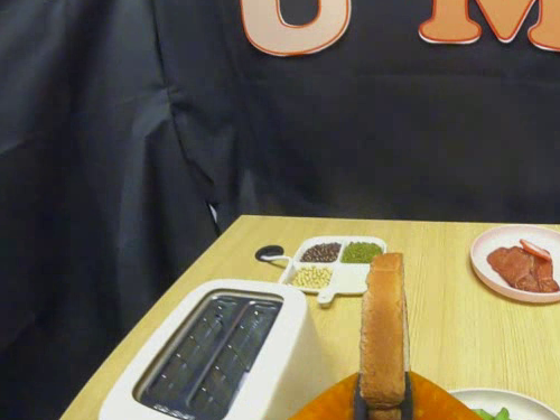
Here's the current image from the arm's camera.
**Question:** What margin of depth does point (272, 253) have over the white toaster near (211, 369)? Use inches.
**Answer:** 16.8

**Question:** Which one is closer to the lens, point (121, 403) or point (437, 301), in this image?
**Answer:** point (121, 403)

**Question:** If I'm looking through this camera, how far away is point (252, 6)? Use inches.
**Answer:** 29.4

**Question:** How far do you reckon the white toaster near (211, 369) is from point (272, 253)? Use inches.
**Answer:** 17.0

